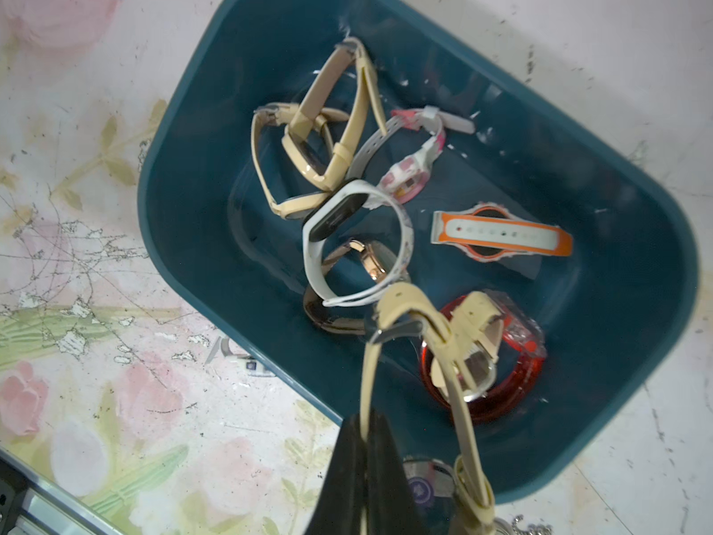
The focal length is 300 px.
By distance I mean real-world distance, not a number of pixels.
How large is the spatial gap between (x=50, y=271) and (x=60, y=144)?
96mm

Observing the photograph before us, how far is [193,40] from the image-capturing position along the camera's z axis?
0.682ft

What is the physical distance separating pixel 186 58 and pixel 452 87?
0.620ft

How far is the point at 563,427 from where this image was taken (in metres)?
0.144

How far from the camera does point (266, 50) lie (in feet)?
0.537

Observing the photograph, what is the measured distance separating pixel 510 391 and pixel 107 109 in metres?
0.335

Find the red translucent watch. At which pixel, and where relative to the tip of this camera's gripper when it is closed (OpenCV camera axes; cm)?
(518,371), offset (9.5, 0.8, 8.3)

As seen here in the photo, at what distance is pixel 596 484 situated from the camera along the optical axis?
0.200 meters

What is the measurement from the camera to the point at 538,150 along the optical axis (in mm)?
141

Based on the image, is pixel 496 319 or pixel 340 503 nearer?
pixel 340 503

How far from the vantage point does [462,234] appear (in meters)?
0.158

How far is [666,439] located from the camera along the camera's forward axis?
190 mm

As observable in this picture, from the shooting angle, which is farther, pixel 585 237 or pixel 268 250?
pixel 268 250

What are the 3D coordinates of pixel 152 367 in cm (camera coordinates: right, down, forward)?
(-16.5, 7.5, 24.5)

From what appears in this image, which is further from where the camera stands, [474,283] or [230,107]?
[474,283]

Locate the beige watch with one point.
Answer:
[394,301]

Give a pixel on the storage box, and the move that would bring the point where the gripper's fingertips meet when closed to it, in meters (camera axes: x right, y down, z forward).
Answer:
(186, 240), offset (-0.102, -0.064, 0.082)

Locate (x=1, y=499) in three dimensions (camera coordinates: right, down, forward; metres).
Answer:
(-0.320, 0.195, 0.276)

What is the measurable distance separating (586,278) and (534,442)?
90mm

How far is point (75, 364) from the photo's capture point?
25.6 cm
